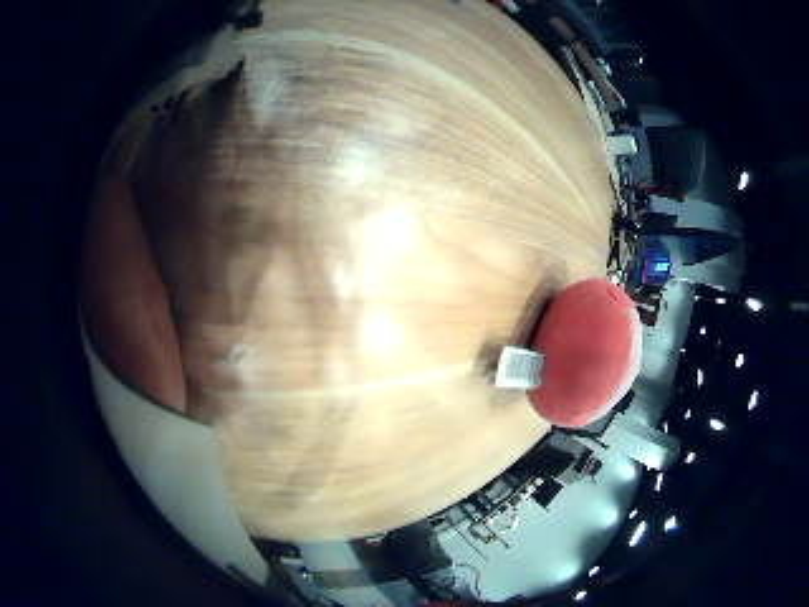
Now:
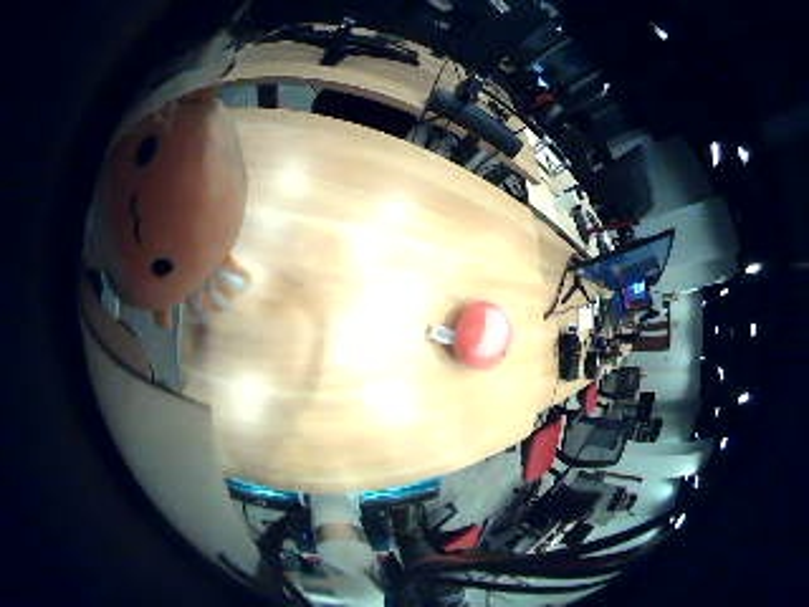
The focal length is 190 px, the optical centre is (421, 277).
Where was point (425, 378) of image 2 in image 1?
[458, 441]
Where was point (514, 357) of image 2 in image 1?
hidden
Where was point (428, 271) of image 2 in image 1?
[501, 180]
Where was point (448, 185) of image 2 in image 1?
[517, 35]
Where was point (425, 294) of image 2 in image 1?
[491, 253]
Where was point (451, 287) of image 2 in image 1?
[540, 234]
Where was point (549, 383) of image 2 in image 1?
hidden
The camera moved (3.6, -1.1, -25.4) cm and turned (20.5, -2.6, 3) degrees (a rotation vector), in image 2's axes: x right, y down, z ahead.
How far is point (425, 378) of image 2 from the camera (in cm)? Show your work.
Match in image 1: (458, 441)
Lens distortion: too large to triangulate
Depth: about 32.4 cm
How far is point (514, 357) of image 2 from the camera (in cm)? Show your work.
Match in image 1: hidden, so can't triangulate
Depth: about 43.4 cm
